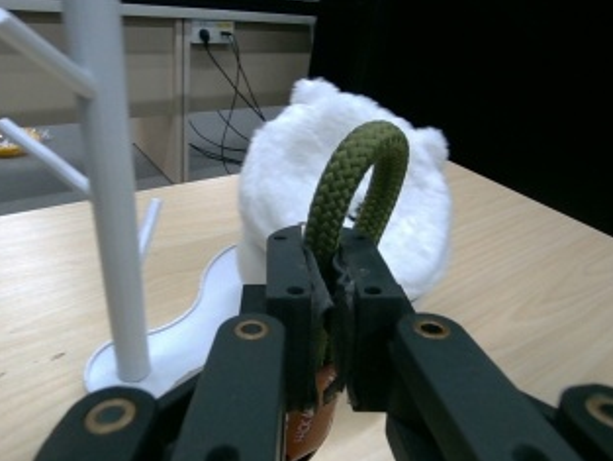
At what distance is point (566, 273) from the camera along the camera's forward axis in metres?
0.467

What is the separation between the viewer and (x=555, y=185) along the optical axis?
1027mm

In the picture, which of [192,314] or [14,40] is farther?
[192,314]

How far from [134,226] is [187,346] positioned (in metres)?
0.108

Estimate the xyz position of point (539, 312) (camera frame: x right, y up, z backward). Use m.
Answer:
(0.213, -0.076, -0.400)

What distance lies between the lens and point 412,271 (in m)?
0.259

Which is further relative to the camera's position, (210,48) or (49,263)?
(210,48)

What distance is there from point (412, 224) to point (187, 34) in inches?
56.56

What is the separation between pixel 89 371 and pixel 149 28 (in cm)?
138.3

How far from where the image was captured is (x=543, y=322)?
1.273ft

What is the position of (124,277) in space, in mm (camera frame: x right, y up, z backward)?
(-93, -24, -212)

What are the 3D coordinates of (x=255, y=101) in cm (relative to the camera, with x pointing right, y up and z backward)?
(-21.0, 52.9, -173.5)

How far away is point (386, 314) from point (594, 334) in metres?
0.396

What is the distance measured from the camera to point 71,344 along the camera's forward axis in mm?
279

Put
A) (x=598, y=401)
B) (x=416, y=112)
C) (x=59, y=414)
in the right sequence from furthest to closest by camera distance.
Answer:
(x=416, y=112) → (x=59, y=414) → (x=598, y=401)

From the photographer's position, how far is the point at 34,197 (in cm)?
154.8

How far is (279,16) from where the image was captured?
1564 mm

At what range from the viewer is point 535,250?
49.9 centimetres

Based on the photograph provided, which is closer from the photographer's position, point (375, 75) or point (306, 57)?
point (375, 75)

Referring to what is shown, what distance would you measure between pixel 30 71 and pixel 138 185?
0.660 metres

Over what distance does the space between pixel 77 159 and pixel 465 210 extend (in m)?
1.811

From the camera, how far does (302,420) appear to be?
0.350 ft

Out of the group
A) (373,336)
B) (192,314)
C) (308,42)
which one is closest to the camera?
(373,336)
